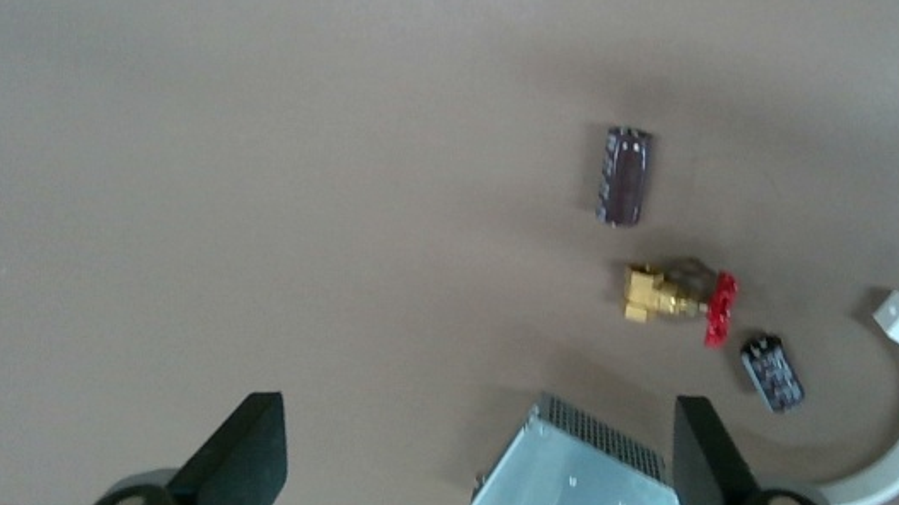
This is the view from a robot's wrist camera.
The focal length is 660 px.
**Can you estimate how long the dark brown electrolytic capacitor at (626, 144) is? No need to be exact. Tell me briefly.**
Roughly 0.07 meters.

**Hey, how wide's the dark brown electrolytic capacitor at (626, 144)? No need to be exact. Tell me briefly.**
The dark brown electrolytic capacitor at (626, 144): about 0.03 meters.

